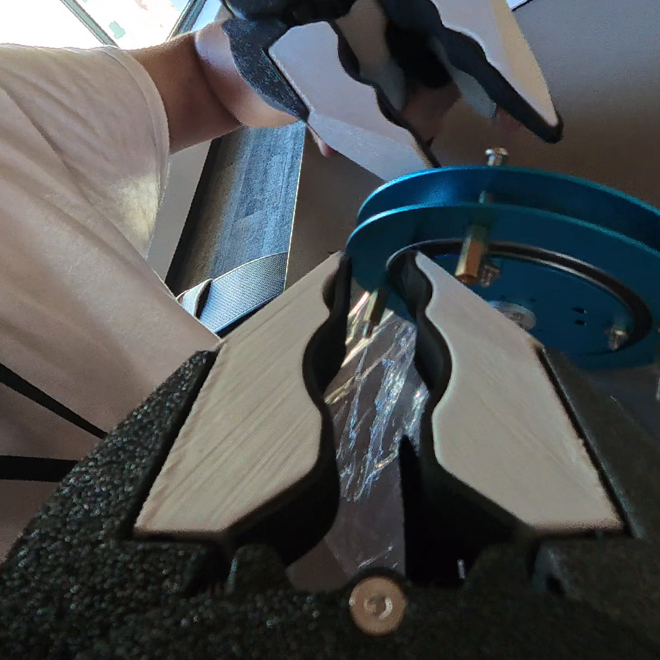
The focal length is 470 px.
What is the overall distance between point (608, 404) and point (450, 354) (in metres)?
0.03

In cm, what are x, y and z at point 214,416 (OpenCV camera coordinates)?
(-1.8, 1.4, 8.3)

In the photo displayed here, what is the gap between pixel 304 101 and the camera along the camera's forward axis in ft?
0.55

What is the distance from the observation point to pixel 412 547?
0.641ft

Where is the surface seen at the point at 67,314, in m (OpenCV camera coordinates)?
(-0.169, -0.013, 0.334)

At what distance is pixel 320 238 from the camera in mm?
353

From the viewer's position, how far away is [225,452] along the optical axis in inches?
3.03

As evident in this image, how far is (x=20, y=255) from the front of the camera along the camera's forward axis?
0.32 metres

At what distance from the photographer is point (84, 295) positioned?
1.123 ft

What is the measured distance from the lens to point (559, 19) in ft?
1.07

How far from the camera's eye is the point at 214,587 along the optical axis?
0.215 ft

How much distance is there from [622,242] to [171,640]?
0.371 feet

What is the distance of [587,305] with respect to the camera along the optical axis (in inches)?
5.22

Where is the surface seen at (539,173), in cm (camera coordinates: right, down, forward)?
(5.2, -3.9, 10.9)
